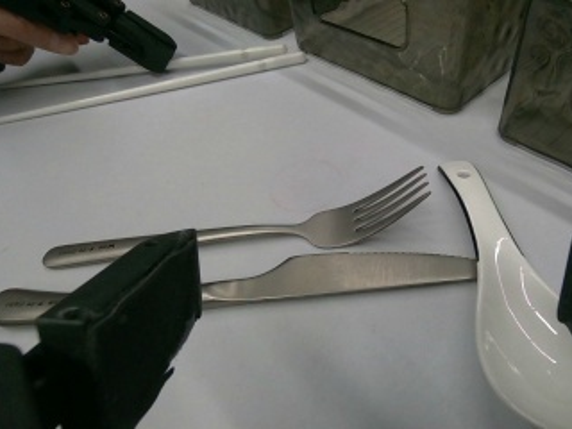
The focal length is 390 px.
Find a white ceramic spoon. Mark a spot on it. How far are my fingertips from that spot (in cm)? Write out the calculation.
Where the fingertips would meet: pixel (369, 244), depth ~ 11.2 cm
White ceramic spoon: pixel (549, 378), depth ~ 12.2 cm
Forward = object depth - fingertip depth = 12.2 - 11.2 = 1.0 cm
Right of the fingertips ~ 5.8 cm
Down from the fingertips ~ 4.3 cm
Straight-line distance = sqrt(forward**2 + right**2 + down**2) = sqrt(1.0**2 + 5.8**2 + 4.3**2) = 7.3 cm
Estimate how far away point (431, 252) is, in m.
0.167
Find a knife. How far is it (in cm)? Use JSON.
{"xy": [322, 274], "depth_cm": 16.8}
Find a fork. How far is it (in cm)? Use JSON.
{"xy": [338, 227], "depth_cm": 18.3}
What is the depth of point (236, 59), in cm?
30.9
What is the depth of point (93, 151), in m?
0.250
